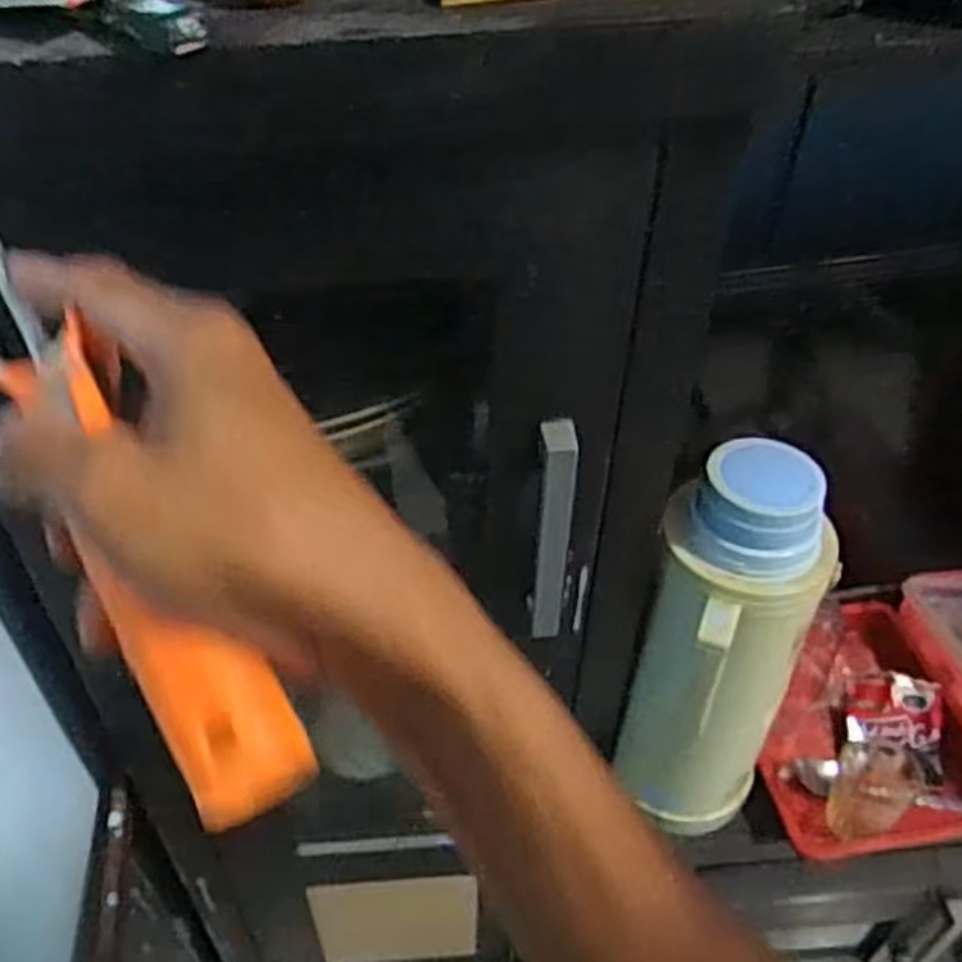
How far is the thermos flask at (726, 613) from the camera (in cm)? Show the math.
Edges: (774, 440), (691, 835)
Real size ≈ 32.5 cm
Size in the image = √((774 - 691)² + (835 - 440)²) = 404 px
Focal length ≈ 920 px
Depth = focal length × real size / size in the image = 920 × 32.5 / 404 = 74.0 cm
